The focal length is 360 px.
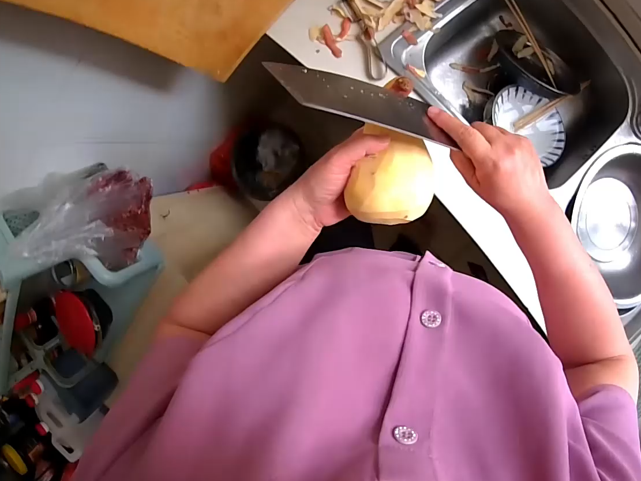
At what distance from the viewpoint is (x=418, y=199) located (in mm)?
321

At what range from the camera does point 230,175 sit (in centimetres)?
114.1

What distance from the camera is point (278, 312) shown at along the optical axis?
249 millimetres

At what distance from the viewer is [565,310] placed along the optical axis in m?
0.292

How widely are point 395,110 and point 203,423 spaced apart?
0.283 meters

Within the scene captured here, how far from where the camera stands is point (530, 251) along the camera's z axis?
315mm

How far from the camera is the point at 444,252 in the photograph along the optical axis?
1.202 metres

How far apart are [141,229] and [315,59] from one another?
0.426 meters

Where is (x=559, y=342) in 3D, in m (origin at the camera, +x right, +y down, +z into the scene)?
(0.250, 0.102, 0.299)

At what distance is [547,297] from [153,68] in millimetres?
741

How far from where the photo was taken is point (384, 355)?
22.8 cm

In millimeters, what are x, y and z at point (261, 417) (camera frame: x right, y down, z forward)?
(-35, 100, 182)

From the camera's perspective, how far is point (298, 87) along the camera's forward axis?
0.259 meters

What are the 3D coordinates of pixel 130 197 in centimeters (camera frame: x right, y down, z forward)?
(-33.7, -8.2, 56.2)

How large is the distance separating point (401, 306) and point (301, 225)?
0.145 m

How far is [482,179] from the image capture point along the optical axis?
30.8cm

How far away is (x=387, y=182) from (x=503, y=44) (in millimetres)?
542
